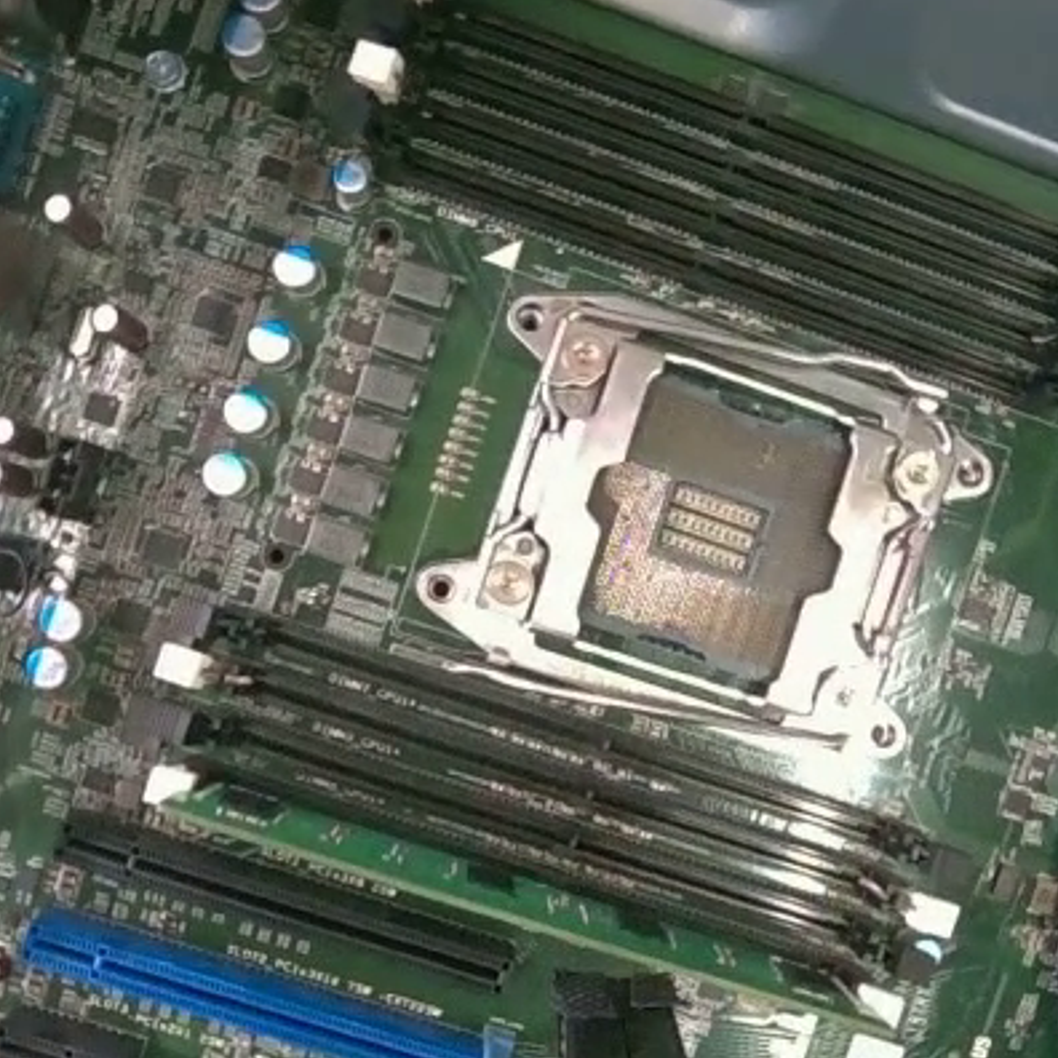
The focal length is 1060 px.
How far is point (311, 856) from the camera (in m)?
0.178
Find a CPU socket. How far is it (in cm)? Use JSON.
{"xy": [717, 508], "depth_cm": 20.9}
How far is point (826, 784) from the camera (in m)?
0.214
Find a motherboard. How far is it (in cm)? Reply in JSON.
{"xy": [557, 495], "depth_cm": 20.2}
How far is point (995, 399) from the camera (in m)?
0.213
